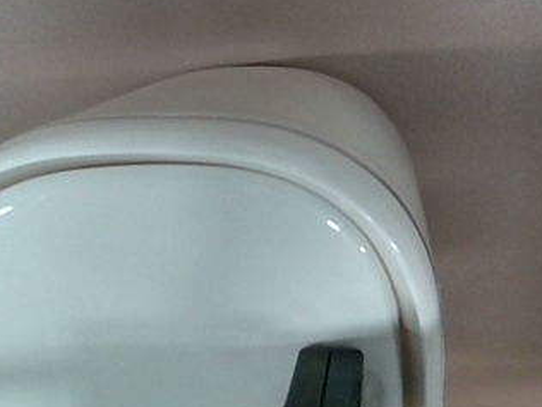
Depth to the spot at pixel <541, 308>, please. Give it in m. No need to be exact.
Roughly 0.29m.
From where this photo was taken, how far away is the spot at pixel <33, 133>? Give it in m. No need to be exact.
Roughly 0.16m from the viewpoint.
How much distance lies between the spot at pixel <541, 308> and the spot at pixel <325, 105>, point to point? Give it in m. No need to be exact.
About 0.16m.
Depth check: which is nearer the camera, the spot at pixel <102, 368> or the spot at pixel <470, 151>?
The nearer one is the spot at pixel <102, 368>.
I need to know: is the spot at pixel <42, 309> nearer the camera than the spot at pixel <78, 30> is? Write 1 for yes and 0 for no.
1
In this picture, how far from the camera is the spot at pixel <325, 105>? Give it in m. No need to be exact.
0.21m, roughly.
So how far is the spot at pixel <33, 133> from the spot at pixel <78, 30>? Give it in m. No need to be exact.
Around 0.14m.
